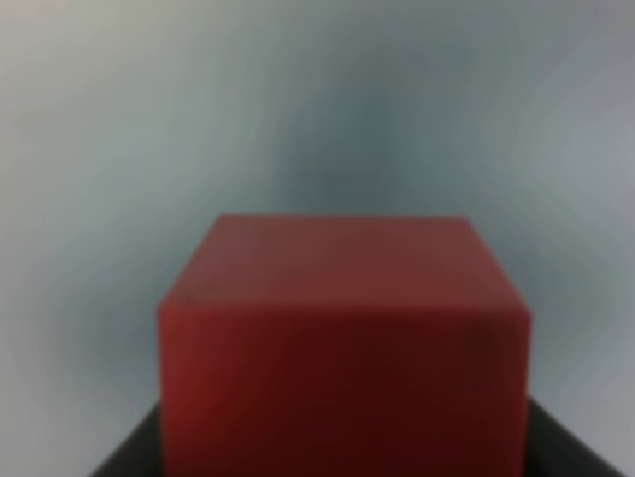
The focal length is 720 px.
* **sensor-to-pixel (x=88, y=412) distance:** 19 centimeters
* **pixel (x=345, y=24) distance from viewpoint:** 17 centimeters
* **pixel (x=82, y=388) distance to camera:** 19 centimeters
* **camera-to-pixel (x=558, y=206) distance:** 20 centimeters
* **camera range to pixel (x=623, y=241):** 21 centimeters
